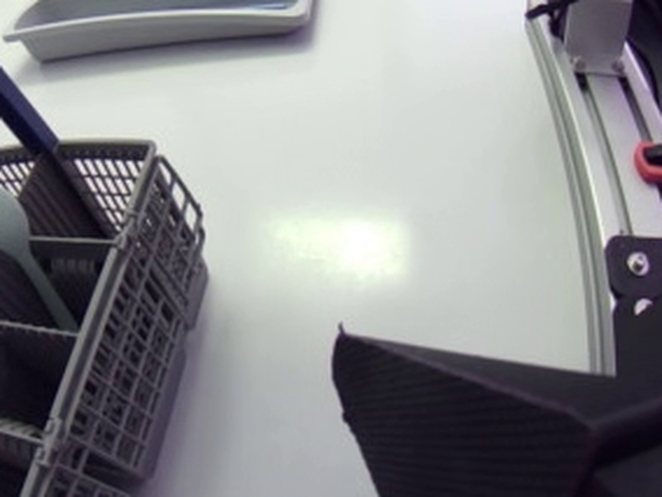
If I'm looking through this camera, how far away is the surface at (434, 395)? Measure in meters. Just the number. 0.078
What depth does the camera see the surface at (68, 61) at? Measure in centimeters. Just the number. 53.2
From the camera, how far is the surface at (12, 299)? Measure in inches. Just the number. 9.4
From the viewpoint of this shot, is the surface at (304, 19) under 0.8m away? Yes
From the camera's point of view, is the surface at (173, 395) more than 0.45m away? No
